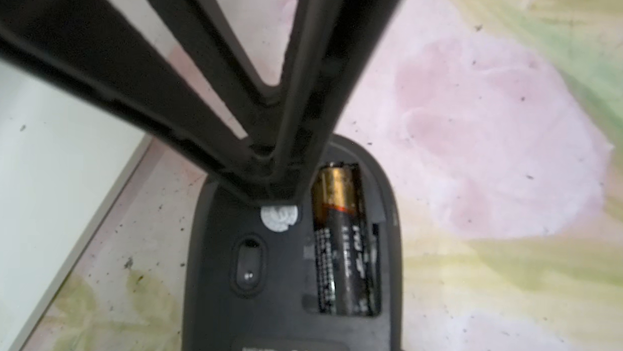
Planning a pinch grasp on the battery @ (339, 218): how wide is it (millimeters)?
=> Maybe 14 millimeters.
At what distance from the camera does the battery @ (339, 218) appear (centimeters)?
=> It's roughly 9.4 centimeters from the lens.
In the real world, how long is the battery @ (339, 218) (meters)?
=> Around 0.039 meters, longest side.
